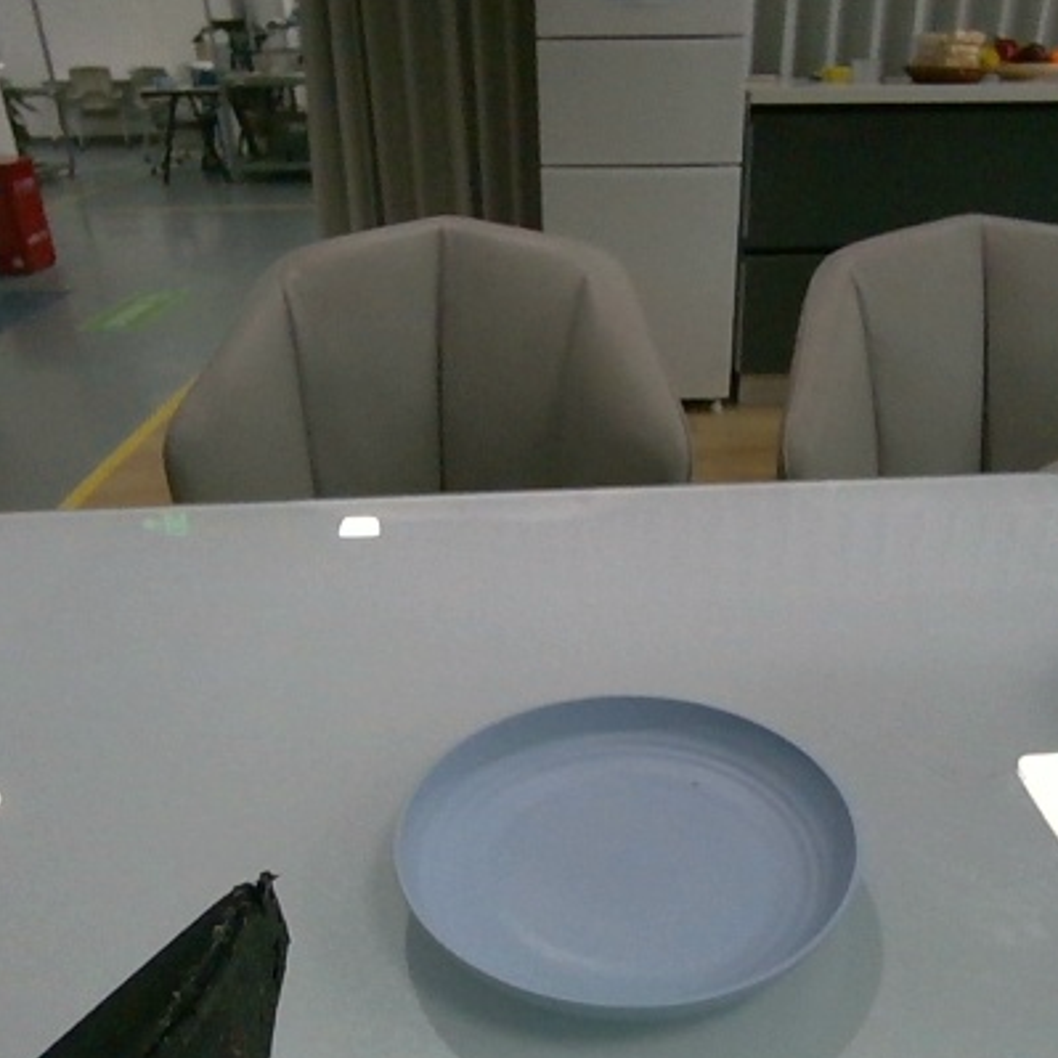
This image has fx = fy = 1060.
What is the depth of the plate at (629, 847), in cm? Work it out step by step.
Physical size: about 19.3 cm
Edge pixels: (396, 857), (857, 857)
Size in pixels = 857 - 396 = 461 px
Depth = focal length * physical size / size in pixels = 1060 * 19.3 / 461 = 44.4 cm
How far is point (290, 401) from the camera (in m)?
0.996
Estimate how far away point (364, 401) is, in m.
1.011
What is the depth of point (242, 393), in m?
0.962
